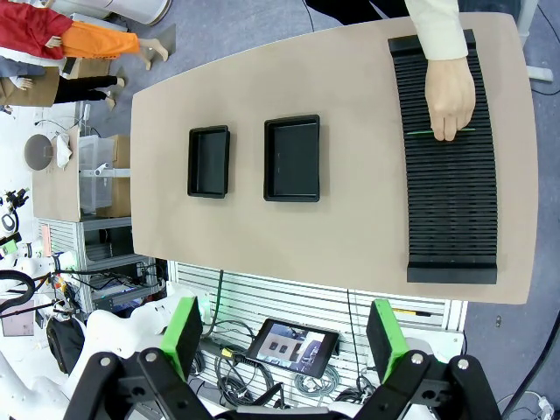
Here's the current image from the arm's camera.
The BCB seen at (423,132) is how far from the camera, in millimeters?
It's 545 mm away.
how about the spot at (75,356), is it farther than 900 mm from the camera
yep
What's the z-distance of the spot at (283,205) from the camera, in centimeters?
It's about 74.0 cm away.
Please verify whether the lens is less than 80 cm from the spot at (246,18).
nope
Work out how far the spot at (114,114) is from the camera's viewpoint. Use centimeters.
255.8 cm or so.
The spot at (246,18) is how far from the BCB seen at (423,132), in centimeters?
Best guess: 171.8 cm.
